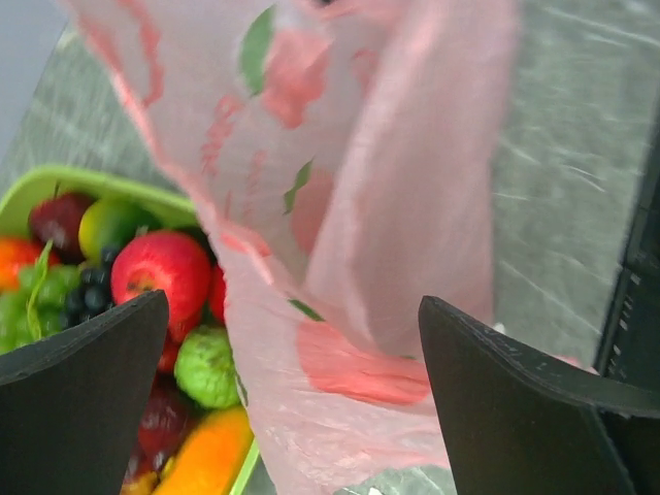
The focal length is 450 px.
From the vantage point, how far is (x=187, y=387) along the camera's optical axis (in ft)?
1.176

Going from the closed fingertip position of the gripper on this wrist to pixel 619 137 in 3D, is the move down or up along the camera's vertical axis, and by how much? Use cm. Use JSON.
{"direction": "up", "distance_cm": 11.3}

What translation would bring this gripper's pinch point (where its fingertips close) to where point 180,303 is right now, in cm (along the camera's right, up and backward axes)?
(-10.4, -2.6, -19.5)

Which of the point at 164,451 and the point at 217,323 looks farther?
the point at 217,323

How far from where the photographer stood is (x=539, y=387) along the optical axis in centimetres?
7.6

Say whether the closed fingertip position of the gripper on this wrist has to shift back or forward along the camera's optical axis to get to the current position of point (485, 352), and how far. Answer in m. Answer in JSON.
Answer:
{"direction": "back", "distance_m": 0.053}

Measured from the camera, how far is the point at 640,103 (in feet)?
1.291

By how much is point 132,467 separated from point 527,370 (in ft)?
1.216

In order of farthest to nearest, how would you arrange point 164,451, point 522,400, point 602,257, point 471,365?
1. point 602,257
2. point 164,451
3. point 471,365
4. point 522,400

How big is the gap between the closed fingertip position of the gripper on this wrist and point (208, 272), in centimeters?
23.4

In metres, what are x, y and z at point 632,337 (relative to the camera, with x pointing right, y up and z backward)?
(0.235, -0.070, -0.354)

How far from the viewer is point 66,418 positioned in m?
0.086

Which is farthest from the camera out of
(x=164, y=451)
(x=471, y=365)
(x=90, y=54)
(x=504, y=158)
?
(x=90, y=54)

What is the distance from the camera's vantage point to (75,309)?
361mm

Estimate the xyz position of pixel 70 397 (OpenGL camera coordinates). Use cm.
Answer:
(-5.3, -3.1, -8.8)

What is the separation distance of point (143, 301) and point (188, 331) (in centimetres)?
27.9

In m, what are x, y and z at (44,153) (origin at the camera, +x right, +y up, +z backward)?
(-0.366, 0.121, -0.552)

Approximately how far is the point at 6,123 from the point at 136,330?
60.2cm

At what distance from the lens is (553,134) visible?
15.96 inches

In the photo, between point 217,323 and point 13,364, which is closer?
point 13,364

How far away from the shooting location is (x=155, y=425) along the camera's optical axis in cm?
34.0

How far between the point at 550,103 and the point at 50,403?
0.447m

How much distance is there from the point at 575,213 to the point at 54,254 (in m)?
0.465

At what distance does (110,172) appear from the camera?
0.518 m

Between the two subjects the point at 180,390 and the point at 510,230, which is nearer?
the point at 180,390

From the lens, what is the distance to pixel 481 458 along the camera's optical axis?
0.320ft

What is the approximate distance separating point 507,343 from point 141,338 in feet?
0.319
